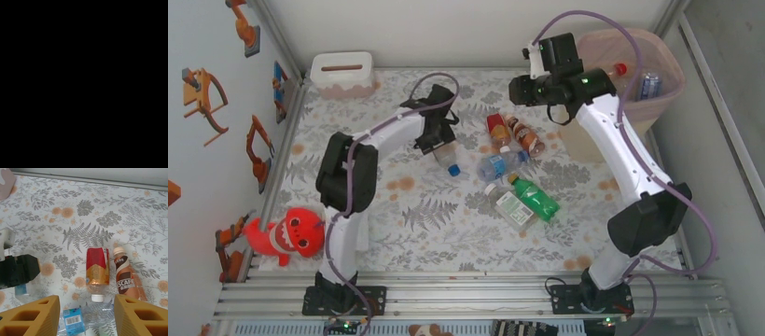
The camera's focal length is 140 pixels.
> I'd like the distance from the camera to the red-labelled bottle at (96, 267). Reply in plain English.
Looks like 0.325 m.
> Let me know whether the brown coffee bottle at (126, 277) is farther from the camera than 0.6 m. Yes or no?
no
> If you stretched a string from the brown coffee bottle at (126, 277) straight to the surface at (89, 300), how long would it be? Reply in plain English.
approx 0.120 m
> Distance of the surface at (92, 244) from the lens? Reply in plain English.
Somewhere near 0.407 m.
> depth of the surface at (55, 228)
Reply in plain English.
Around 0.449 m.
